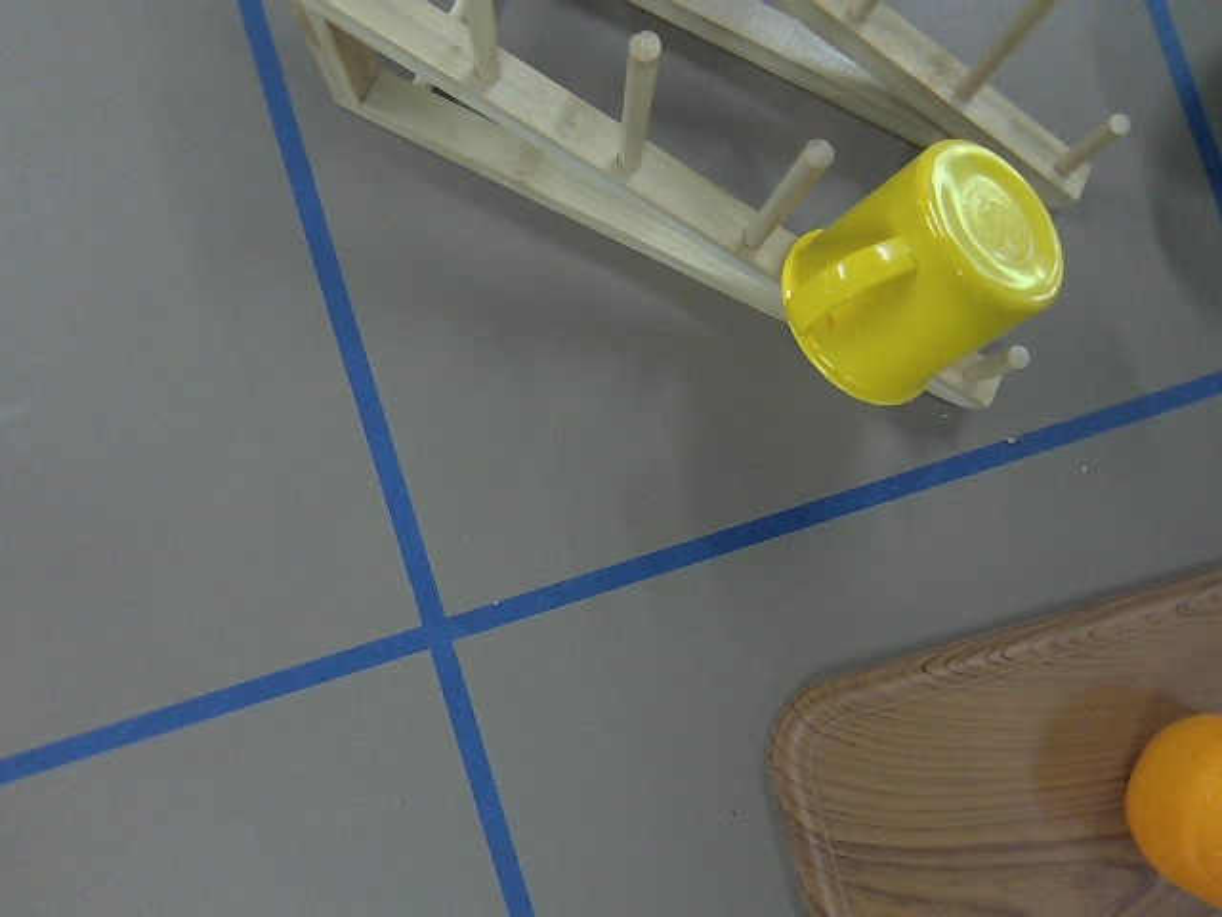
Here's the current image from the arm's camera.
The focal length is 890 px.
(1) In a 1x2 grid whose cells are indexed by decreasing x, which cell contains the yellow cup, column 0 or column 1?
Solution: column 0
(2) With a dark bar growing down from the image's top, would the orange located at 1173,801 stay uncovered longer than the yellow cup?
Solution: yes
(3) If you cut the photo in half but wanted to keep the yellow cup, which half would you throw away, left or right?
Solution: left
